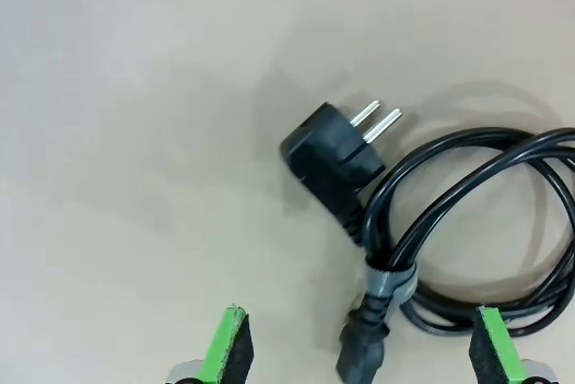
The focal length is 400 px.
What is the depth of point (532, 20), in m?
0.157
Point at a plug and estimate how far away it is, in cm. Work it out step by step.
Pixel: (332, 159)
Edges: (280, 144), (377, 176)
Size in the image = sqrt((377 - 280)^2 + (176 - 144)^2) = 102 px
Real size: about 3.9 cm
Depth = focal length * real size / size in the image = 400 * 3.9 / 102 = 15.3 cm
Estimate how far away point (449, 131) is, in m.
0.175
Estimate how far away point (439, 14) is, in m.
0.157
